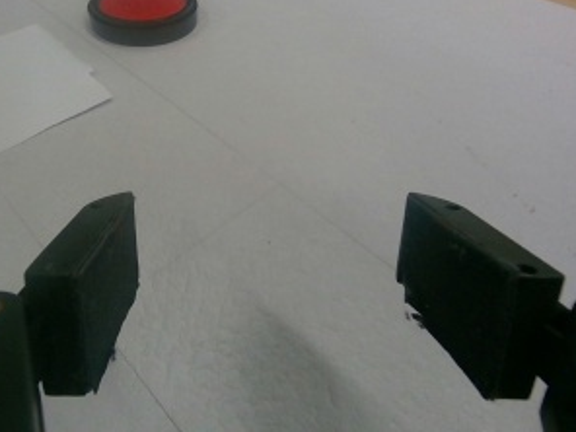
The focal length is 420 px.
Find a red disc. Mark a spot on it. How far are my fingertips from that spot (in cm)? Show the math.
Where the fingertips would meet: pixel (264, 222), depth ≈ 11.2 cm
Red disc: pixel (141, 0), depth ≈ 27.0 cm
Ahead = object depth - fingertip depth = 27.0 - 11.2 = 15.8 cm
Right of the fingertips ≈ -6.6 cm
Down from the fingertips ≈ -13.3 cm
Total distance = √(ahead² + right² + down²) = √(15.8² + (-6.6)² + (-13.3)²) = 21.7 cm
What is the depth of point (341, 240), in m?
0.17
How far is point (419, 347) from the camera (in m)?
0.14
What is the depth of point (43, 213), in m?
0.17
